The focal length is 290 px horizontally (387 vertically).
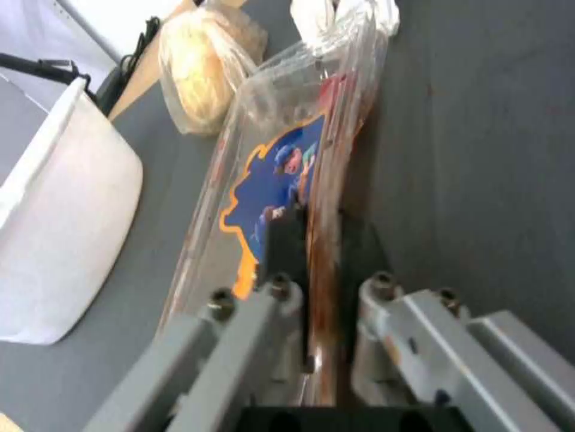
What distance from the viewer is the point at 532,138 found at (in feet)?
0.360

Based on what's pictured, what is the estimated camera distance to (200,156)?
268 millimetres

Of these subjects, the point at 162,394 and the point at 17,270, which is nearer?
the point at 162,394

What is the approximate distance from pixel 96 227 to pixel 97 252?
1.8 cm

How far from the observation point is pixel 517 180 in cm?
10.8

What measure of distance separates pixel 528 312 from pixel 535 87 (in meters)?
0.071

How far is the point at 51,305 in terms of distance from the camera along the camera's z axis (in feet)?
0.855

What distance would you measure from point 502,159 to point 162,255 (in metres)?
0.231

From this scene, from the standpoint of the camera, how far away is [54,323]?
271 mm

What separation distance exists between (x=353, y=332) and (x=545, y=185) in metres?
0.078

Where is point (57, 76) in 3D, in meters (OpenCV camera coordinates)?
(-0.524, -0.239, 0.665)

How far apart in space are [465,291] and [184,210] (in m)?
0.212

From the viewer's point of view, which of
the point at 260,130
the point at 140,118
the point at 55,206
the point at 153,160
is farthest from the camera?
the point at 140,118

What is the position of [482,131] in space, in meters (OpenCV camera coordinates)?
(0.083, -0.027, 0.123)

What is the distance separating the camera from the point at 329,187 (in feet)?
0.423

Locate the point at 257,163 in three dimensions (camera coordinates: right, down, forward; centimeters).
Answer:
(-1.7, -2.4, 17.8)

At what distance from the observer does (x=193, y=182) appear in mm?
259

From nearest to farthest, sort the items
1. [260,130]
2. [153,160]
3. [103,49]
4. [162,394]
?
1. [162,394]
2. [260,130]
3. [153,160]
4. [103,49]

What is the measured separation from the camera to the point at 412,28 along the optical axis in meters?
0.171

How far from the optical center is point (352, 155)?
161mm

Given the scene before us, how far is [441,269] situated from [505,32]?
0.304ft

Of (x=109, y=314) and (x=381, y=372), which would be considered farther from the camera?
(x=109, y=314)

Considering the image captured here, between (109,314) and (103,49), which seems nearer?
(109,314)
